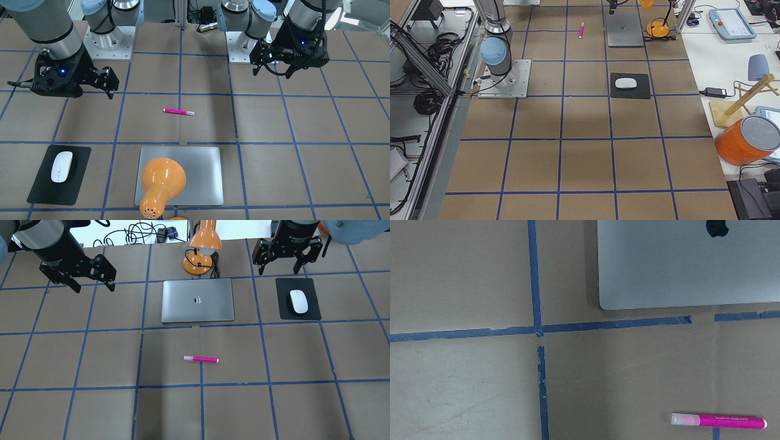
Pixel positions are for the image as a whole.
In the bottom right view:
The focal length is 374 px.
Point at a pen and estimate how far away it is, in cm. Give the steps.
Location: (719, 421)
Opposite edges: (671, 419), (767, 423)
Span in the image = sqrt((767 - 671)^2 + (423 - 419)^2) = 96 px
Actual span: about 13.6 cm
Depth = focal length * actual span / span in the image = 374 * 13.6 / 96 = 53.0 cm
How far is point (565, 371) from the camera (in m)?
0.505
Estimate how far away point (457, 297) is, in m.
0.485
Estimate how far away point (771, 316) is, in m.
0.511
